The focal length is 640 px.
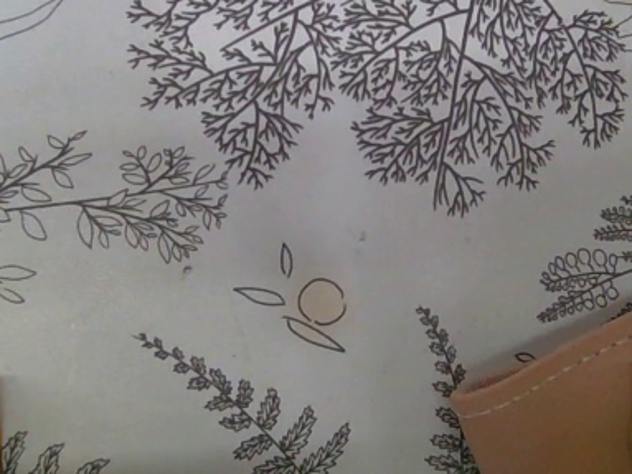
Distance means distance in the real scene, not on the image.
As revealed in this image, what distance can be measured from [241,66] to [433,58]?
3.1cm

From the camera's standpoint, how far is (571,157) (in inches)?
4.16

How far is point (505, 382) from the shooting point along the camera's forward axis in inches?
3.85

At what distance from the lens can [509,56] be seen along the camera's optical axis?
10.5 centimetres

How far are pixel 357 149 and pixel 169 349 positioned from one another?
0.043m

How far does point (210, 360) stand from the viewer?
0.100 metres

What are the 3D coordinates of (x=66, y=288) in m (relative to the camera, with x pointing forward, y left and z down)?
(0.098, 0.038, 0.008)

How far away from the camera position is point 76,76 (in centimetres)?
9.8

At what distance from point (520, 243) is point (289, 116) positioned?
42 mm

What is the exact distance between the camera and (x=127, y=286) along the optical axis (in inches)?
3.89

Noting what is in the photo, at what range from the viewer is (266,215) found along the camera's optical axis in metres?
0.101

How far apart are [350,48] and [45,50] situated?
4.9 cm

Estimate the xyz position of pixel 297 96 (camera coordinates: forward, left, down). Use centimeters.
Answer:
(10.2, 0.3, -2.3)

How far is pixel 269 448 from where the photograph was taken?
101 mm

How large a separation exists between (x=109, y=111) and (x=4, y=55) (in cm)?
1.9

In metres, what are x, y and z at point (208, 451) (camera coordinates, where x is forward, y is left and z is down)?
(0.100, 0.016, 0.032)

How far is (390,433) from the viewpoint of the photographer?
10.2 centimetres
